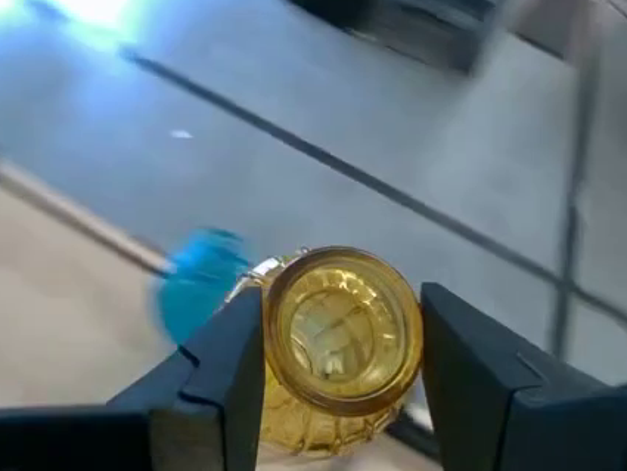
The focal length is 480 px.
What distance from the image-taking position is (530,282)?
6.150ft

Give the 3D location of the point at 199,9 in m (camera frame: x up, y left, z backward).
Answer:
(1.188, 0.599, -2.463)

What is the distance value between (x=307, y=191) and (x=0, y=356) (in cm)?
152.1

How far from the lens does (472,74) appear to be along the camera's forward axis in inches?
110.58

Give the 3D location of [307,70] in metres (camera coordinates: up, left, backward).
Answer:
(0.823, 0.032, -2.370)

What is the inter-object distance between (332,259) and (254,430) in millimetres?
39

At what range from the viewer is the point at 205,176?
175.9cm

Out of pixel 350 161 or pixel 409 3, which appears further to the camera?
pixel 409 3

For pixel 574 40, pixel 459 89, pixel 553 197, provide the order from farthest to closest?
pixel 574 40 > pixel 459 89 > pixel 553 197

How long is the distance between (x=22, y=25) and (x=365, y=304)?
2.49m

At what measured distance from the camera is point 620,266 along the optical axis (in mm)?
2076

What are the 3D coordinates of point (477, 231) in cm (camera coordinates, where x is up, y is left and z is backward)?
(1.9, -66.0, -197.1)

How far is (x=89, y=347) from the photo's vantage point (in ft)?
1.31

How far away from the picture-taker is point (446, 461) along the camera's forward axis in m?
0.08

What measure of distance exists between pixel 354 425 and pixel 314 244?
63.16 inches

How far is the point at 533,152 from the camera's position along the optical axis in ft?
8.03

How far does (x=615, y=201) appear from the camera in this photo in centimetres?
238.0

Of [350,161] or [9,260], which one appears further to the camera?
[350,161]

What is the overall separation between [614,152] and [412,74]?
3.894ft

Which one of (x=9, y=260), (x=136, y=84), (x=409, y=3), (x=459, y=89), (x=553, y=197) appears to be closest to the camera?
(x=9, y=260)

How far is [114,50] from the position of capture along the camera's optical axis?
207.3 cm

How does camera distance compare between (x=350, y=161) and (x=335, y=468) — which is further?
(x=350, y=161)

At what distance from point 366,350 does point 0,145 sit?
6.208 ft
